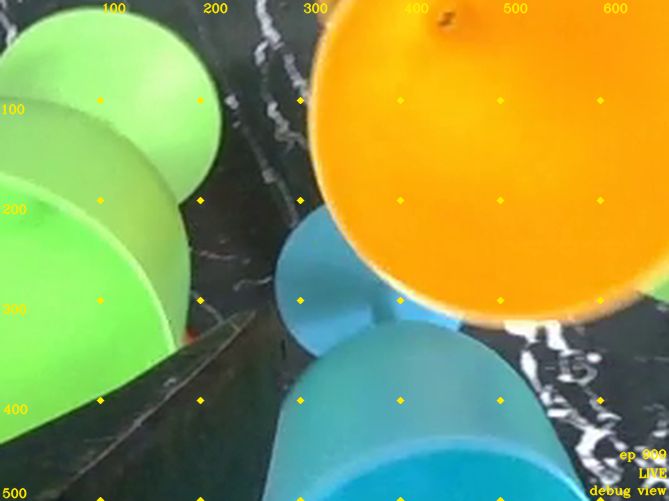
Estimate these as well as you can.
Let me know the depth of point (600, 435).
Point (600, 435) sits about 40.3 cm away.

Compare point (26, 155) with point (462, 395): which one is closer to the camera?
Closer: point (26, 155)

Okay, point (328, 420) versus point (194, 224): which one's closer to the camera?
The closer one is point (328, 420).

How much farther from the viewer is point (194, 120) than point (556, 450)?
Point (194, 120) is farther by 12.5 cm.

